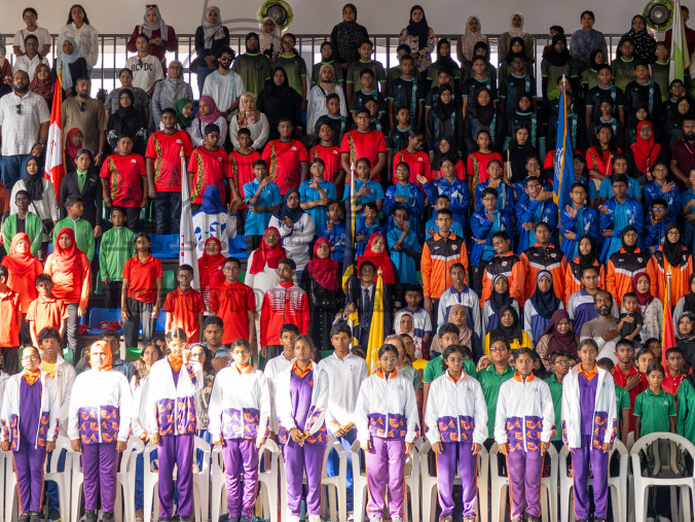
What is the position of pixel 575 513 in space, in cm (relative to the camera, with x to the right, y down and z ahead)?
(188, 208, 1322)

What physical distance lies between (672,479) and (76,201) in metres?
6.47

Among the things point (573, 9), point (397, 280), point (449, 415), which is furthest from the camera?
point (573, 9)

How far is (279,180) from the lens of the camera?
54.2 ft

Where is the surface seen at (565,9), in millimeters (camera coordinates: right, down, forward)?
(3361, -3862, 23984)

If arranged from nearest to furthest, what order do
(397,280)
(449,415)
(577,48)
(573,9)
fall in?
1. (449,415)
2. (397,280)
3. (577,48)
4. (573,9)

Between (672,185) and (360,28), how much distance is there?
4646 mm

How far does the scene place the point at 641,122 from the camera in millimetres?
17912

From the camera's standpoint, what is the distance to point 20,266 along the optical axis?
15104 mm

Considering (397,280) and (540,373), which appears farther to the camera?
(397,280)

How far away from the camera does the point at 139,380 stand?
13398 mm

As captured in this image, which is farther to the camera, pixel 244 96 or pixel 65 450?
pixel 244 96

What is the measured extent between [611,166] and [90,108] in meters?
5.87

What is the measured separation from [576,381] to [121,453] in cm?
388

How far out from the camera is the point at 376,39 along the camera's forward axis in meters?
23.8

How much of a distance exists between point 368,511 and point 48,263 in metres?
4.17

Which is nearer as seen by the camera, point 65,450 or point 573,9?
point 65,450

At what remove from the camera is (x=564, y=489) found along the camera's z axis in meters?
13.2

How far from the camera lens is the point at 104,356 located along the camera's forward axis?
13.1m

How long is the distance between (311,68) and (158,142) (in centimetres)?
665

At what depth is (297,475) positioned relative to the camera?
13181 millimetres

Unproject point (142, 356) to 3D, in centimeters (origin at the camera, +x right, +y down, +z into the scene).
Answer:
(-181, 84, 1374)

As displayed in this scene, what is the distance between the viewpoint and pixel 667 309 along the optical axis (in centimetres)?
1489
